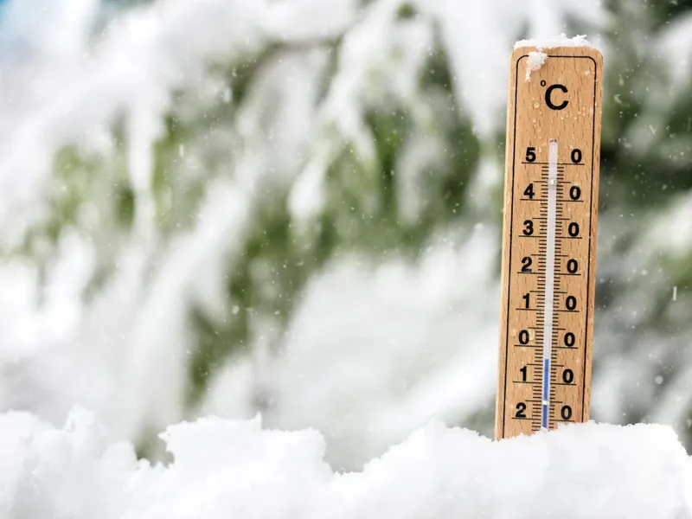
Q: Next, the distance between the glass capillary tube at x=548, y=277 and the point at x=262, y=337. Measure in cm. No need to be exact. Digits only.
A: 15
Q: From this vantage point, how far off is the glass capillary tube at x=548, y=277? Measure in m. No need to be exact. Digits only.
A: 0.39
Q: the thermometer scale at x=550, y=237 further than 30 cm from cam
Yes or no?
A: Yes.
